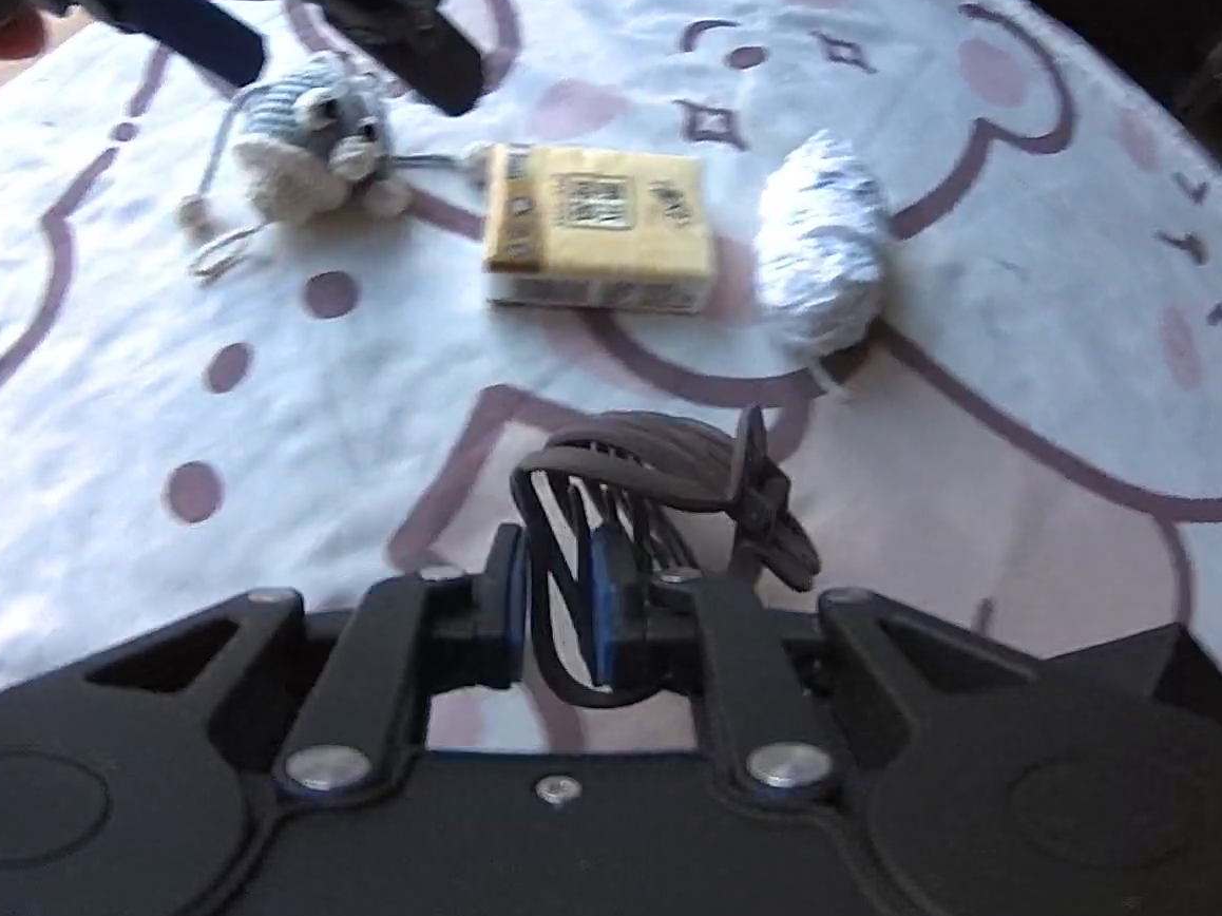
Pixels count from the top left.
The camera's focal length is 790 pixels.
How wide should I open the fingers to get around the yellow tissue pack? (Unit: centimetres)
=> 7.6
